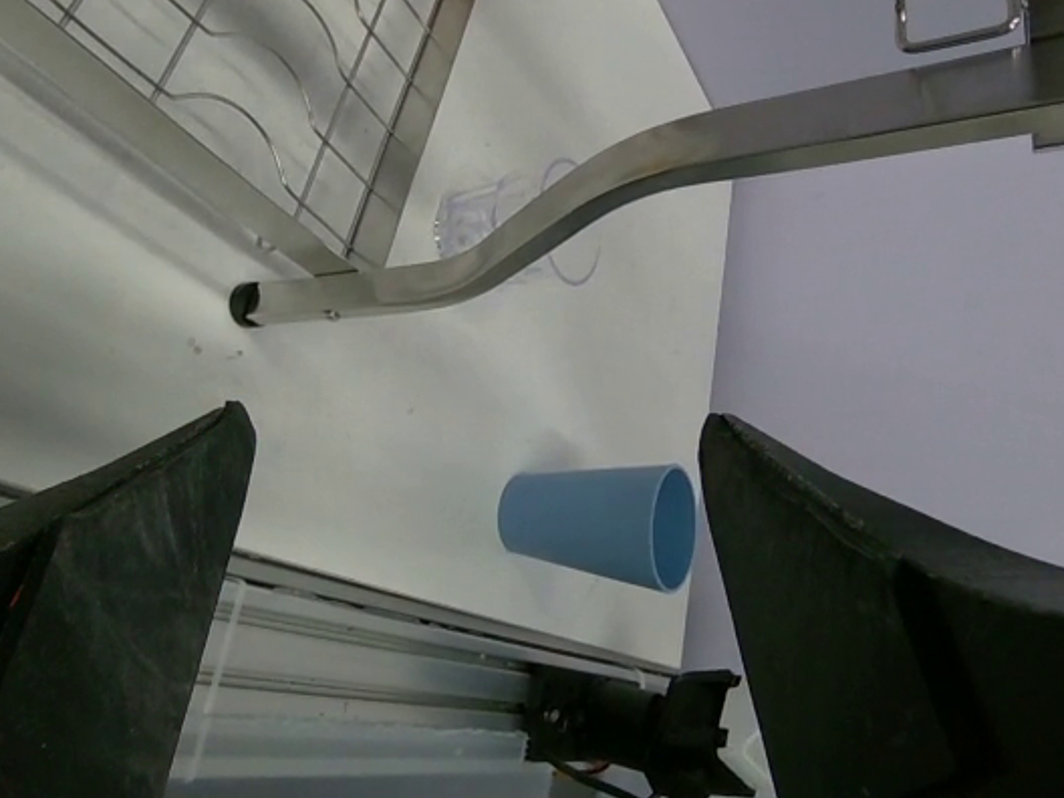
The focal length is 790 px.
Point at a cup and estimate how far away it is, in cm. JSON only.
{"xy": [617, 522], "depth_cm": 52.7}
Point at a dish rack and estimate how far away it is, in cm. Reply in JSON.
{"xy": [240, 9], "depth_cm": 41.1}
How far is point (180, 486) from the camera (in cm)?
11.8
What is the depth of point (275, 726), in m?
0.407
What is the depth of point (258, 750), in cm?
39.8
